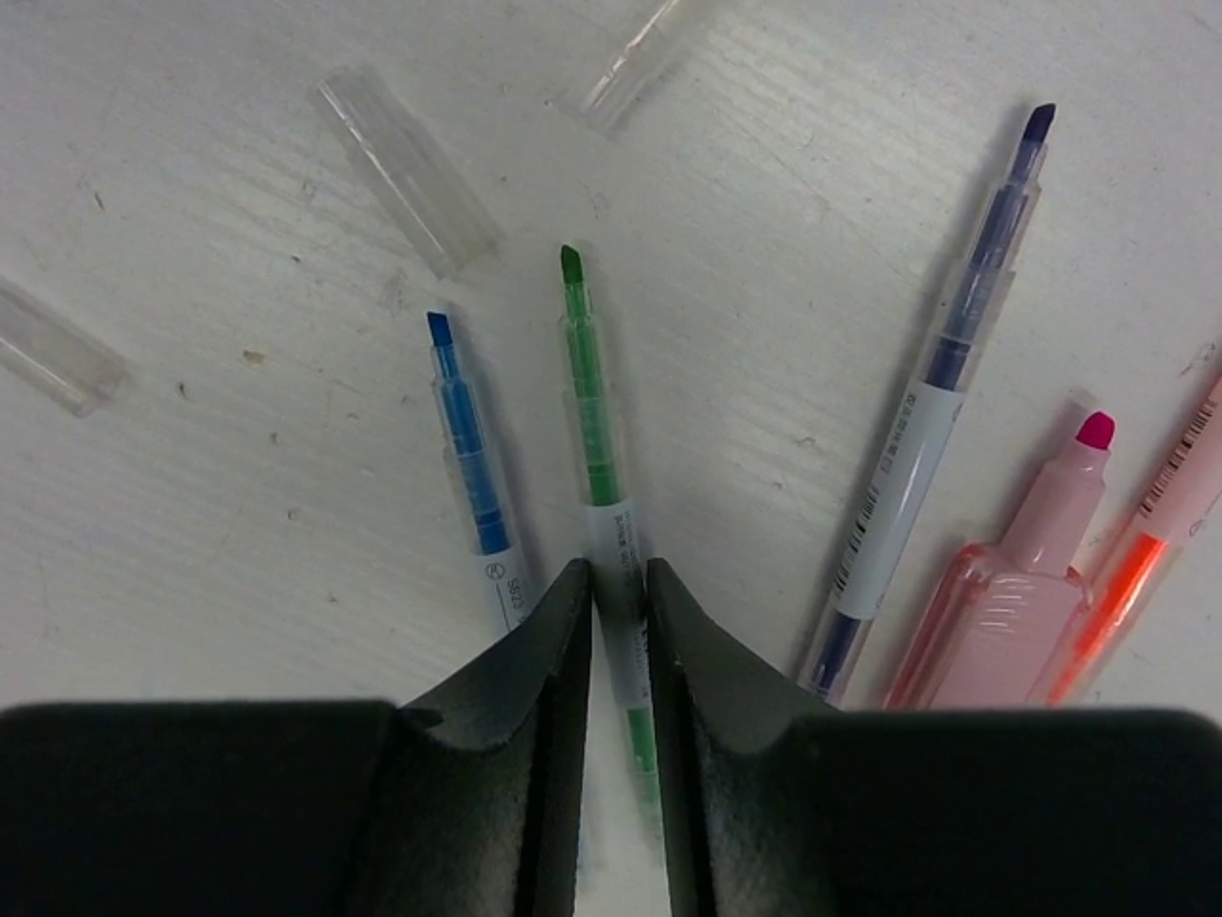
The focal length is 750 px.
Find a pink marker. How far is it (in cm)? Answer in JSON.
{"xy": [1012, 597], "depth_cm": 14.3}
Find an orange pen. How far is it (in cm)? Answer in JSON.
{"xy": [1177, 505], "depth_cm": 14.0}
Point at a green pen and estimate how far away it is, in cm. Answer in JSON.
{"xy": [592, 411], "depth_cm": 13.4}
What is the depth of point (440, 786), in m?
0.043
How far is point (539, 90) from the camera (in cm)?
11.5
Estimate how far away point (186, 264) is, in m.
0.126
